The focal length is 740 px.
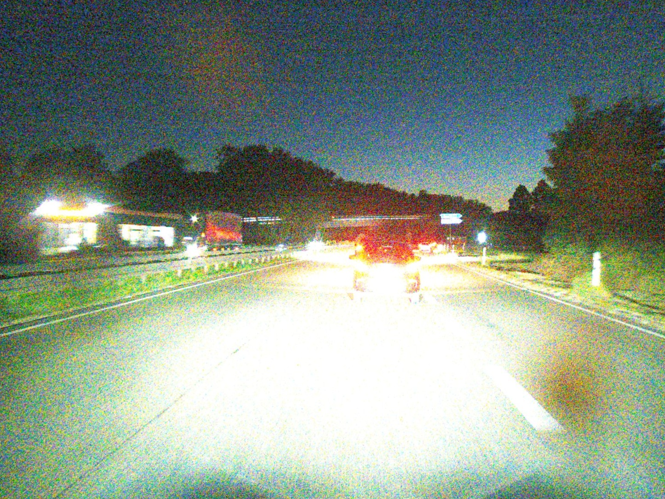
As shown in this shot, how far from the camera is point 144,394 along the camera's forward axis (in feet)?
24.4

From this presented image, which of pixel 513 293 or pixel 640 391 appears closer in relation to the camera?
pixel 640 391

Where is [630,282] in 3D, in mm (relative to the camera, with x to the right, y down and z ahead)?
(9478, 1010, 23205)

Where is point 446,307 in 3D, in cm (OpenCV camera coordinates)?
(262, 128, 1704)

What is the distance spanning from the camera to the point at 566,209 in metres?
29.3

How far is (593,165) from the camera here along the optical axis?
91.4 ft

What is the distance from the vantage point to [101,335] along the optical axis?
11.8m

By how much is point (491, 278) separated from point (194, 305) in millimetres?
16002

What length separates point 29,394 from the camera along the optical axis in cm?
756

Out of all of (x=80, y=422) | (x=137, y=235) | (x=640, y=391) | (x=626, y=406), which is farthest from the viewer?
(x=137, y=235)

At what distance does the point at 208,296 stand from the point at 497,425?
46.1 feet

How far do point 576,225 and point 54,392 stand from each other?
2494cm

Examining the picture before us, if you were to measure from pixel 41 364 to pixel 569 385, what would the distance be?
613 cm

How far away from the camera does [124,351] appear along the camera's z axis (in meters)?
10.2

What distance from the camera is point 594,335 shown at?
1206cm

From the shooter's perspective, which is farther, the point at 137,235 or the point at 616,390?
the point at 137,235

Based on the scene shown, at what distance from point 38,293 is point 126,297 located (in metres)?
3.81

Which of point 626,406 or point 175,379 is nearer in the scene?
point 626,406

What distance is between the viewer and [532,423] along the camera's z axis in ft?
20.5

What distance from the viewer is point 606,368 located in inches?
355

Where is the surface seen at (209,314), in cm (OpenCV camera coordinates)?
(-243, 124, 1497)

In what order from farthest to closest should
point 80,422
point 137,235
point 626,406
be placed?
point 137,235 → point 626,406 → point 80,422

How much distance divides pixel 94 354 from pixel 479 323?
7017 millimetres
